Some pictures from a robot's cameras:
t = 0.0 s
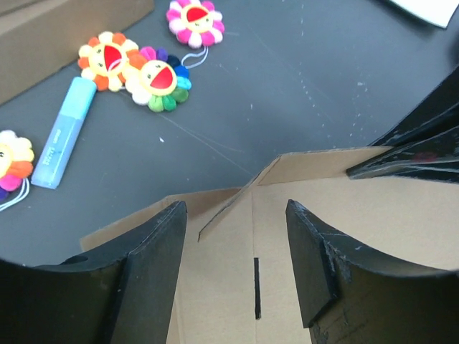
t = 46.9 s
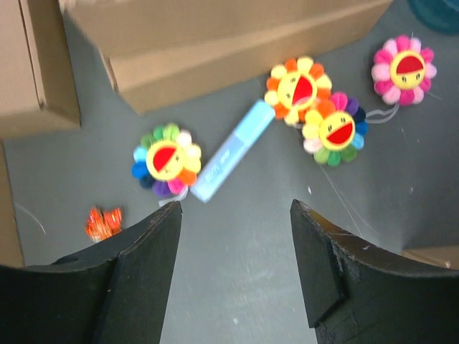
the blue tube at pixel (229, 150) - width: 2.4 cm
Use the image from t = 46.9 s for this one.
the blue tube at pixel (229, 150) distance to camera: 28.2 cm
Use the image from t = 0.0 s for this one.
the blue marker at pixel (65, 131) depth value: 27.0 cm
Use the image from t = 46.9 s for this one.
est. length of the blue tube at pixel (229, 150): 11.8 cm
